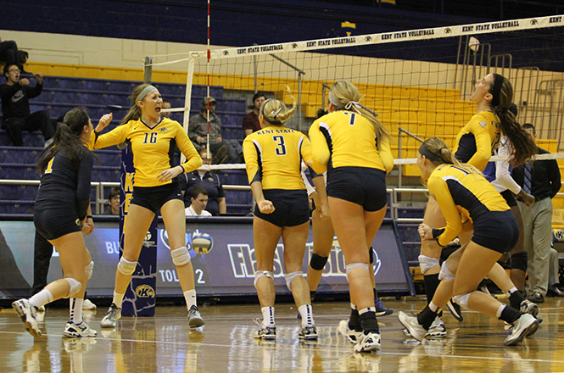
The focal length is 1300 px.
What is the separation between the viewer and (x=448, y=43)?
32750 millimetres

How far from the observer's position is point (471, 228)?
922 cm

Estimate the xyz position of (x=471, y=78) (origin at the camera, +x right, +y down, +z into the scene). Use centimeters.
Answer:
(441, -251, 3012)

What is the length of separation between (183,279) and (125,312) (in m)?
2.02

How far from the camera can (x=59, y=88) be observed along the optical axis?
24609 millimetres

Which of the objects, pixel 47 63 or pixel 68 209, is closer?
pixel 68 209

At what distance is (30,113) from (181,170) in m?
11.5

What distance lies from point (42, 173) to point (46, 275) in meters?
4.37

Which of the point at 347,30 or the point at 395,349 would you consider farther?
the point at 347,30

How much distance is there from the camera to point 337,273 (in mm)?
16500

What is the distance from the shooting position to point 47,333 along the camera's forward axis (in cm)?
994

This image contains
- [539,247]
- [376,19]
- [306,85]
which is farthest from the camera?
[376,19]

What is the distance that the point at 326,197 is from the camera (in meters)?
9.55

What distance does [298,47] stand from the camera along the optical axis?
1512 centimetres

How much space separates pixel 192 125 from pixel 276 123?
12.5m

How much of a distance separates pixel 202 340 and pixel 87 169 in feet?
4.99

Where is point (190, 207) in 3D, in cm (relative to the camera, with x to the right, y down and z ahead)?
(-116, 26, 1644)

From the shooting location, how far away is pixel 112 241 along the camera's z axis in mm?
15250

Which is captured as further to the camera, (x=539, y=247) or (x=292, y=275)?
(x=539, y=247)

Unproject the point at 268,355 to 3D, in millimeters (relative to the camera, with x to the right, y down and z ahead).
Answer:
(-79, 989, 7586)

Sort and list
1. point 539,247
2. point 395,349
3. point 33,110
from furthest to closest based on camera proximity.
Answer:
point 33,110
point 539,247
point 395,349

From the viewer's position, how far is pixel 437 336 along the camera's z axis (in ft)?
30.7

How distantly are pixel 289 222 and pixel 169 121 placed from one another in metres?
2.79
